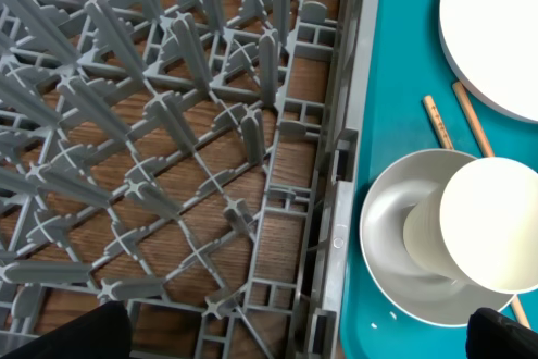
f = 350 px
Input: Is the white cup at <500, 222> right of the gripper or left of it?
Output: right
Input: Relative to the TCP, is the grey bowl at <397, 239> off to the right? Reply YES or NO.
Output: YES
Input: I need the approach-axis distance from the fingertips to the white cup at <500, 222>.
Output: 0.107 m
